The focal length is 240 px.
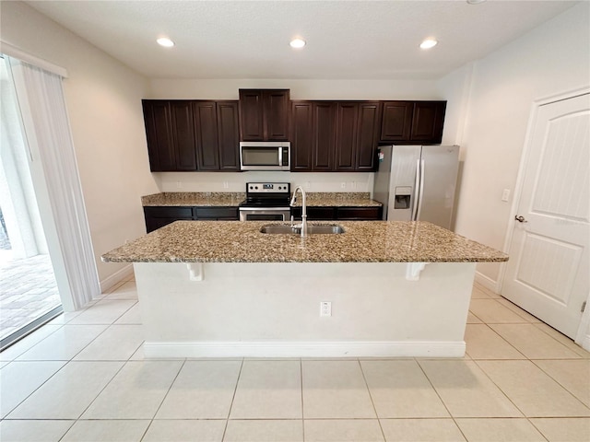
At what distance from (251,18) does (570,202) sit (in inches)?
121

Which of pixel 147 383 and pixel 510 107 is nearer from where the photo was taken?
pixel 147 383

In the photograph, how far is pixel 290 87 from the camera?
3703mm

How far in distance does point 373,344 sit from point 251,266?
1.07m

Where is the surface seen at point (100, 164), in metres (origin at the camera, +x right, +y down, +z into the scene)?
(-2.18, -0.64, 2.74)

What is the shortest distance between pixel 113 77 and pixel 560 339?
17.2 feet

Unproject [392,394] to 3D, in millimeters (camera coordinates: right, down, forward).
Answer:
(601, 1073, 1503)

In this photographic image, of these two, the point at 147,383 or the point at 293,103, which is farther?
the point at 293,103

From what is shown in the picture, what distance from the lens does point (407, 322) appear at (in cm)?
176

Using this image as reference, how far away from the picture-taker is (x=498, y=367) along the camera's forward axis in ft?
5.60

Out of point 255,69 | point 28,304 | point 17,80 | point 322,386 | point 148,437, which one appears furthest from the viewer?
point 255,69

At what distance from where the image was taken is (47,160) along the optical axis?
2.15 meters

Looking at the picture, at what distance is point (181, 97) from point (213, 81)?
56 centimetres

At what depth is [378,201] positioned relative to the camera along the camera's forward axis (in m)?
3.67

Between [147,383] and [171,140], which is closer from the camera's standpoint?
[147,383]

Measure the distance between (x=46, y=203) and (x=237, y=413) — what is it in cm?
241

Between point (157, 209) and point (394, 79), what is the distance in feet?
13.2

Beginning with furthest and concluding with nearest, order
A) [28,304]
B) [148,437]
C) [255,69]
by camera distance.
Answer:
[255,69]
[28,304]
[148,437]

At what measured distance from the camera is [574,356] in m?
1.81

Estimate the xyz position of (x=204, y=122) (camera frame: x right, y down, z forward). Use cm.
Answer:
(-133, -145, 356)

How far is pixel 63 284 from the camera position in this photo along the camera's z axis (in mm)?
2342

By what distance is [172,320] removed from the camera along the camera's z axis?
1.74 metres

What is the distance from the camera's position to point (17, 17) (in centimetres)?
188
